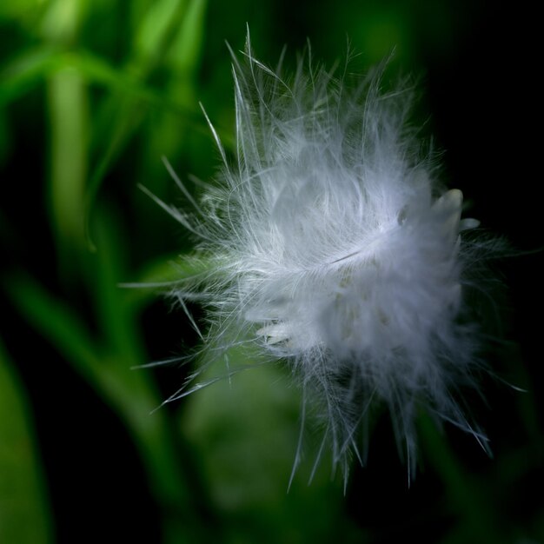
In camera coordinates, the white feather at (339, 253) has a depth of 9.1 cm.
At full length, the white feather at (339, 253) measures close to 4.2 cm.
